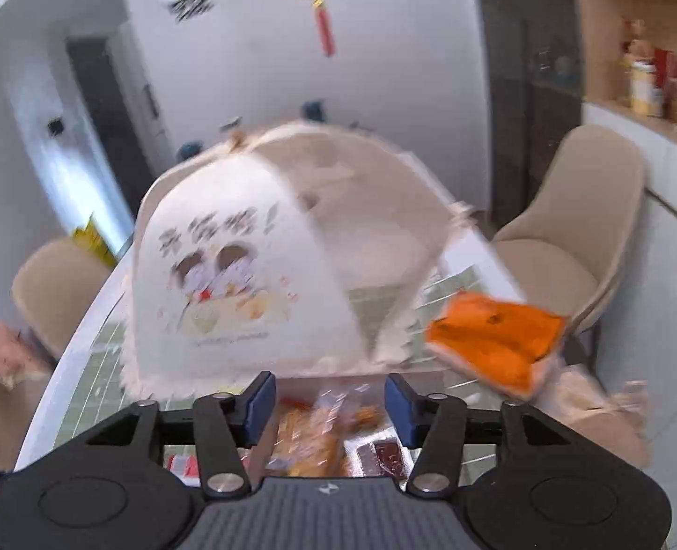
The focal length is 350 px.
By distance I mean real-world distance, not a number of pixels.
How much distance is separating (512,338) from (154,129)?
436.3 centimetres

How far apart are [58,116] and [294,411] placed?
311.7 cm

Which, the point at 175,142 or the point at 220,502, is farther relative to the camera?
the point at 175,142

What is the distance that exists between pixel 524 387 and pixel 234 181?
0.46 m

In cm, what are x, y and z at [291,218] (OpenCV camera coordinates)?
(-5.9, -7.3, 43.9)

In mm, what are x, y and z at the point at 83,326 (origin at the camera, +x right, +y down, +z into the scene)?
(-596, 110, 649)

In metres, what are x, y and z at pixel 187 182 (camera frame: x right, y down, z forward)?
(-0.236, -0.148, 0.498)

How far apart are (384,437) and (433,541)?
0.33 metres

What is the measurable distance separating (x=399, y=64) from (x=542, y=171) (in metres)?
0.91

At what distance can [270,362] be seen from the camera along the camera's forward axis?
0.45m

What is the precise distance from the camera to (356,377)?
0.35 meters

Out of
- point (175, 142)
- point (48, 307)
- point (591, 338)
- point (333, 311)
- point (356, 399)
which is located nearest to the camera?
point (356, 399)

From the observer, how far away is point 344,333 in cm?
43.3

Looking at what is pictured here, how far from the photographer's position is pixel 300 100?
1.69m

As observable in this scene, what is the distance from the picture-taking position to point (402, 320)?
493 mm

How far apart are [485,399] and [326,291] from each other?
0.773 ft

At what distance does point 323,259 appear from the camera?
43.3cm

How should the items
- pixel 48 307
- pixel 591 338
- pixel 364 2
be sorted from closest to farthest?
pixel 48 307
pixel 591 338
pixel 364 2

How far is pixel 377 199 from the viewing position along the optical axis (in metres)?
0.59

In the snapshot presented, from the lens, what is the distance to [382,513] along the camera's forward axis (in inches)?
1.82

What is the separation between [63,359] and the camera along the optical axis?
561 mm

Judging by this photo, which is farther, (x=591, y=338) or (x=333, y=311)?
(x=591, y=338)

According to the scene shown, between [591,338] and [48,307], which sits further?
[591,338]
